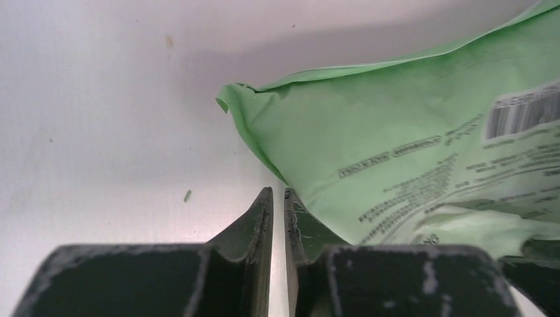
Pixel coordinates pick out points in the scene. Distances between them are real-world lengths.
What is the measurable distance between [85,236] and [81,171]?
0.130 feet

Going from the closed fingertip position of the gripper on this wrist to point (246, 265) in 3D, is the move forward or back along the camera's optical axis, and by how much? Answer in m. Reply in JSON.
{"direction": "back", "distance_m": 0.103}

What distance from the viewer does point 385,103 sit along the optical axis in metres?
0.175

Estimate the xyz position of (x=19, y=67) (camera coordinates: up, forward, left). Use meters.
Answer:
(0.049, 0.148, 0.138)

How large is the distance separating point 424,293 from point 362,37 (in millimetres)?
184

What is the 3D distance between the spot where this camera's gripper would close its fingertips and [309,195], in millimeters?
31

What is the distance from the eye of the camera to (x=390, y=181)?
181 millimetres

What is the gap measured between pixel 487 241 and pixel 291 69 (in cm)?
18.8

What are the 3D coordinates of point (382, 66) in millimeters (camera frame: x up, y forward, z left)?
(57, 173, -62)

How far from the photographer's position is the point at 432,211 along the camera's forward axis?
197 mm

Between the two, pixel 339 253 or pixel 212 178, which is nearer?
pixel 339 253

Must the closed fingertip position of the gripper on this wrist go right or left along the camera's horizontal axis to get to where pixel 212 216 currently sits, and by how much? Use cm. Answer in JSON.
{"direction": "left", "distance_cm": 4.3}

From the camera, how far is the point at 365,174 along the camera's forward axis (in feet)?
0.580

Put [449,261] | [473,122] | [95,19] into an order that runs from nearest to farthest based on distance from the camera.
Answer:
[449,261]
[95,19]
[473,122]

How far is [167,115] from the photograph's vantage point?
0.548 ft

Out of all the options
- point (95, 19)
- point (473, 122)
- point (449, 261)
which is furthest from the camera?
point (473, 122)

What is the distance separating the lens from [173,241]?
0.587 ft

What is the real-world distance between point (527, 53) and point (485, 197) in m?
0.100

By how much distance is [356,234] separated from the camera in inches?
7.28

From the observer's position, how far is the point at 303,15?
0.572 feet

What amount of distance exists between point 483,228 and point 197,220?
0.202 metres

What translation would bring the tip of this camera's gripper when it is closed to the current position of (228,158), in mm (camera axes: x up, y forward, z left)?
(18, 29, 31)

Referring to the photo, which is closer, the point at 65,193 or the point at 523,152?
the point at 65,193

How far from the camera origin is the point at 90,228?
6.59 inches

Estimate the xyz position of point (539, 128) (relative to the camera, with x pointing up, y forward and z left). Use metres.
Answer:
(0.021, 0.191, -0.175)

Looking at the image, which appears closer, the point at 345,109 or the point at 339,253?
the point at 339,253

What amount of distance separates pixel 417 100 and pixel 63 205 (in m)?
0.221
